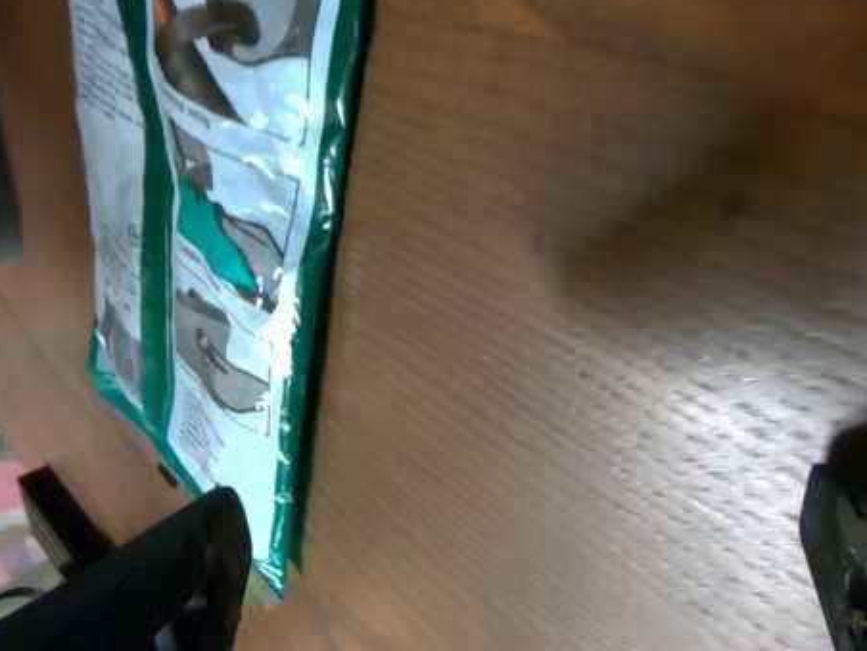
### Is the green packet to be moved right or left in the image to line up with the gripper, which stays still?
right

### To head to the green packet, should the barcode move down or up in the image?
up

### camera-relative depth of the green packet versus the barcode: farther or closer?
closer

### which way from the barcode are the jaws in the image, right or left?
right

